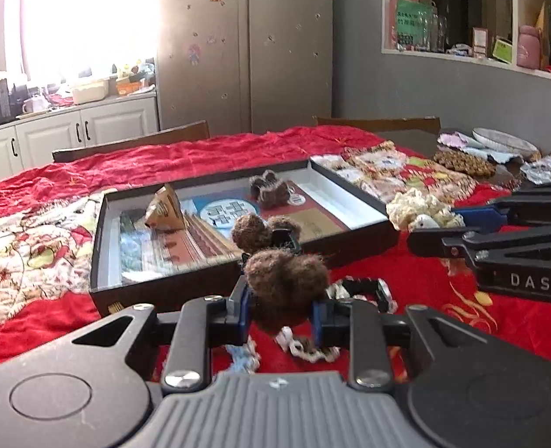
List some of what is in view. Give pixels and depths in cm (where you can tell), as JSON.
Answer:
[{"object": "tan paper cone", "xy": [165, 208], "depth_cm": 37.0}, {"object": "brown beaded mat", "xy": [463, 162], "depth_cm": 65.2}, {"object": "black shallow box", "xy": [234, 273]}, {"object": "dish", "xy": [502, 140]}]

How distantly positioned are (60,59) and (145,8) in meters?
0.703

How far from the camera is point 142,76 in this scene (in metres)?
1.723

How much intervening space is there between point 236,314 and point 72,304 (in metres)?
0.253

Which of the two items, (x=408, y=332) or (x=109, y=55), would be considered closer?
(x=408, y=332)

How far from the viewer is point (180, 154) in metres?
0.654

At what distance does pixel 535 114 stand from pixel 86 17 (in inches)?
99.58

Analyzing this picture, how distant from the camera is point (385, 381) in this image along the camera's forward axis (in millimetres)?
61

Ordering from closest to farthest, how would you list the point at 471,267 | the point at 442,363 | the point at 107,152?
1. the point at 442,363
2. the point at 471,267
3. the point at 107,152

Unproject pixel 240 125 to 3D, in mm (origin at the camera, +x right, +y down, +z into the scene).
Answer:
(-177, -488, 1569)

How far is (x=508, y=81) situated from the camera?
0.777 m

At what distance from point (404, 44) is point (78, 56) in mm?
2049

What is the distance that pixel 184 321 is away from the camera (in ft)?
0.291

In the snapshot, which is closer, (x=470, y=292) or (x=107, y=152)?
(x=470, y=292)

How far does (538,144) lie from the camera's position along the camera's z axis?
0.728 meters

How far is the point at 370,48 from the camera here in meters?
1.377

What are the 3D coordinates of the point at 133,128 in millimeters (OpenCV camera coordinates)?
(-821, -541, 1701)

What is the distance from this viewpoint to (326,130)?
0.799 m
